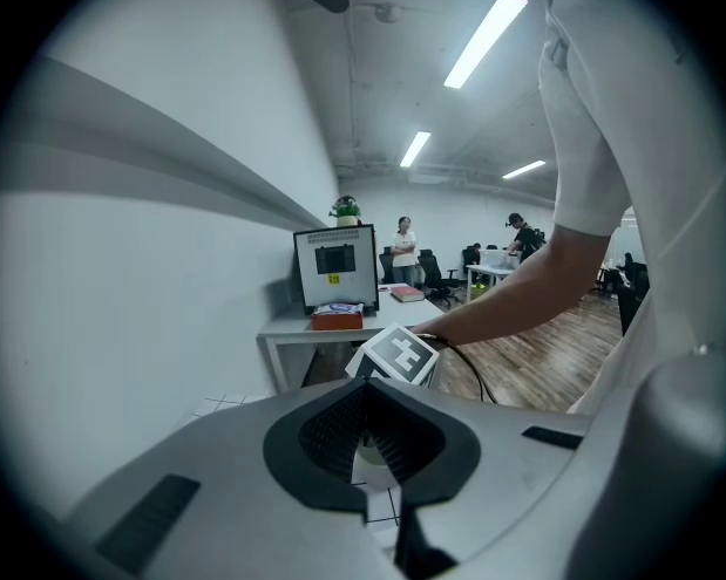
> How much farther off is the surface at <460, 211> than the surface at <495, 302>?
a. 3.693 metres b. 8.307 metres c. 12.458 metres d. 5.539 metres
a.
> Report the depth value at the surface at <510, 364>.
a. 1.331 metres b. 2.614 metres
a.
> What's the depth of the surface at <355, 286> in this frame?
a. 0.949 metres b. 0.636 metres
a.
